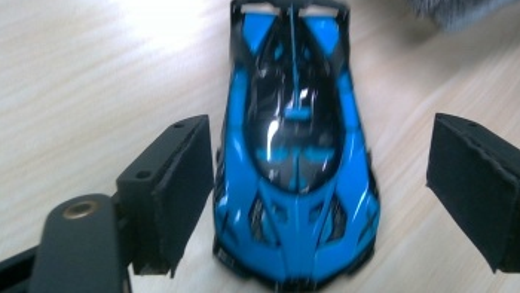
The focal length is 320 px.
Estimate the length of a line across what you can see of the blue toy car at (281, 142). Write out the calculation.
Real size ≈ 6.3 cm
Edge pixels: (222, 142), (364, 142)
Size in pixels = 364 − 222 = 142 px
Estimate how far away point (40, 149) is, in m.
0.153
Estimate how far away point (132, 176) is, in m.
0.063
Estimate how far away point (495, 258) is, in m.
0.065
